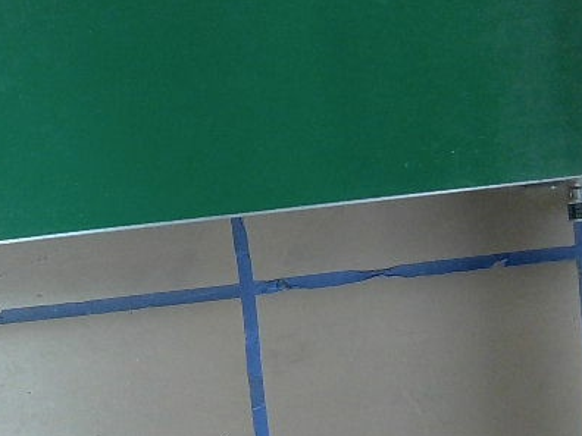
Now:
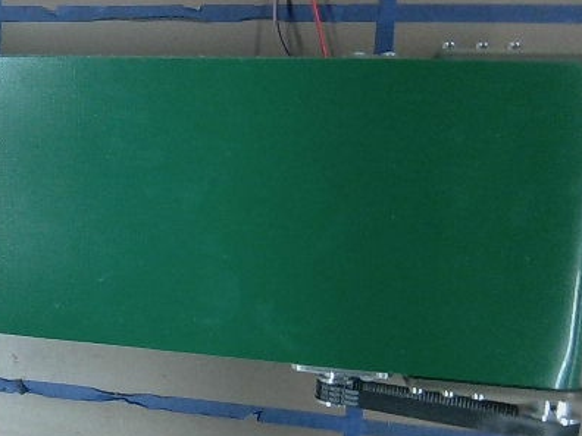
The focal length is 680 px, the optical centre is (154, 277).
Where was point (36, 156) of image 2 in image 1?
[332, 38]
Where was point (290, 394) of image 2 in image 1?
[529, 234]
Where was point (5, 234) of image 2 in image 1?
[314, 111]
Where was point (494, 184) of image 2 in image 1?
out of view
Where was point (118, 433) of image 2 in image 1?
[382, 307]
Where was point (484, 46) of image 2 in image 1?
out of view
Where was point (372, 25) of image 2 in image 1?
out of view
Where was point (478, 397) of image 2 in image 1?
out of view
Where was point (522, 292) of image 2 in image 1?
out of view
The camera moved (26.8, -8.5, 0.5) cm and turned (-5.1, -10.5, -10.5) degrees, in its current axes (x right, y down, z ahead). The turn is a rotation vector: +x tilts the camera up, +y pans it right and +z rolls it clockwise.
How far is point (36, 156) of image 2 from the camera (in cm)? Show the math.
Match in image 1: (332, 38)
Lens distortion: small
With the camera's turn undone = (332, 38) rotated by (5.1, 10.5, 10.5) degrees = (535, 0)
Parallax in x = 535 - 36 = 499 px
Pixels from centre = 535 - 154 = 381 px
Depth = (focal length * move right - pixels from centre * move ahead) / parallax = (680 * 26.8 - 381 * 0.5) / 499 = (18224 - 190.5) / 499 = 18033.5 / 499 = 36.1 cm
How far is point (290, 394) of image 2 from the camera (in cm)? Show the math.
Match in image 1: (529, 234)
Lens distortion: small
With the camera's turn undone = (529, 234) rotated by (5.1, 10.5, 10.5) degrees = (722, 255)
Parallax in x = 722 - 290 = 432 px
Pixels from centre = 722 - 154 = 568 px
Depth = (focal length * move right - pixels from centre * move ahead) / parallax = (680 * 26.8 - 568 * 0.5) / 432 = (18224 - 284) / 432 = 17940 / 432 = 41.5 cm
